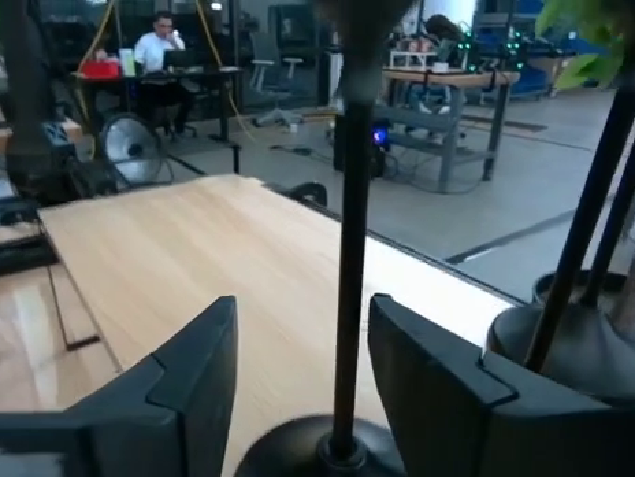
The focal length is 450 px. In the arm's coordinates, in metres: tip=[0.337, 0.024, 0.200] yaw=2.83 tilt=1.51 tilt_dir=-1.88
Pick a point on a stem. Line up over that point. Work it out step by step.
Stem: at (623, 314)
Spot straight below the gripper: (316, 472)
Error right in the picture ≈ 0.241 m
Error up in the picture ≈ 0.185 m
Picture right, in the arm's axes = (cos(yaw), sin(yaw)) = (cos(2.83), sin(2.83)) = (-0.952, 0.307)
Picture up, in the arm's axes = (-sin(yaw), cos(yaw)) = (-0.307, -0.952)
Move = error right × picture right + error up × picture up = 0.241 × (-0.952, 0.307) + 0.185 × (-0.307, -0.952) = (-0.286, -0.102) m
New position = tip + move = (0.337, 0.024) + (-0.286, -0.102) = (0.051, -0.078) m
Distance to move = √((-0.286)² + (-0.102)²) = 0.304 m
Lined up to begin with (within 0.02 m)? 0.304 ≥ 0.02, so no
